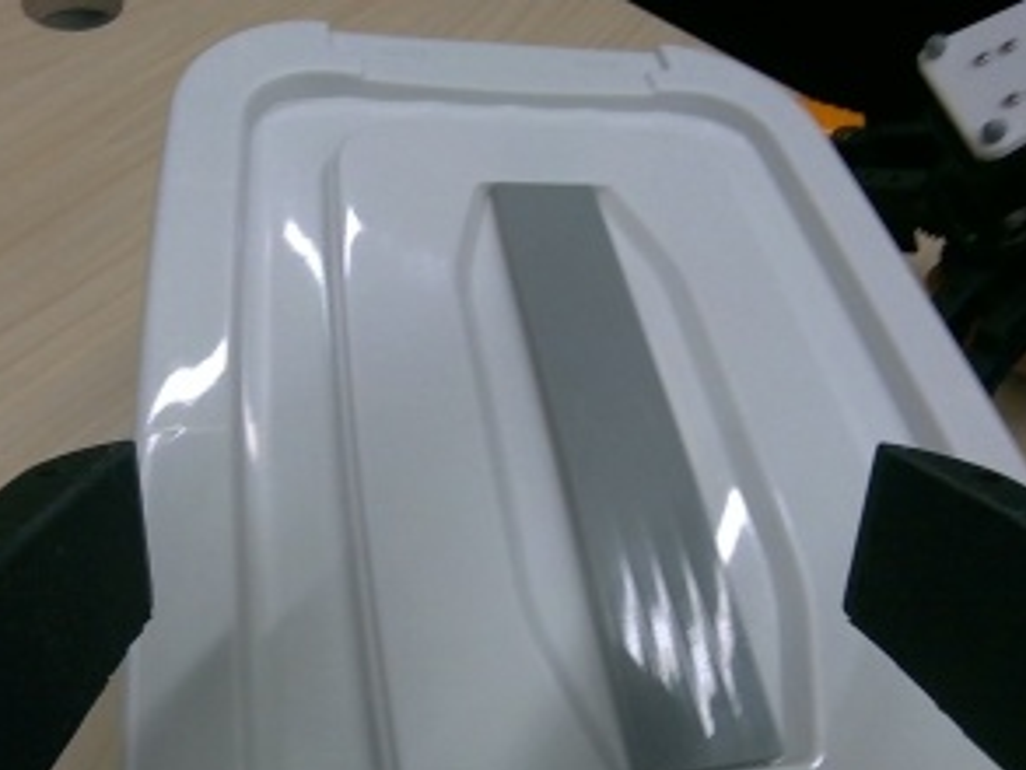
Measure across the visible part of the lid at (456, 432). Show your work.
True size ~ 16.6 cm
Edge pixels: (138, 432), (1003, 432)
Size in the image = 1003 - 138 = 865 px
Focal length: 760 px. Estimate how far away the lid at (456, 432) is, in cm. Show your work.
Depth = focal length * true size / size in the image = 760 * 16.6 / 865 = 14.6 cm
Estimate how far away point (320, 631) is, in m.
0.12
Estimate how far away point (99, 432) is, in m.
0.27
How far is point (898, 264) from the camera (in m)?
0.17
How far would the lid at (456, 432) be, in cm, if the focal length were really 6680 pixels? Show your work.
Depth = focal length * true size / size in the image = 6680 * 16.6 / 865 = 128.2 cm
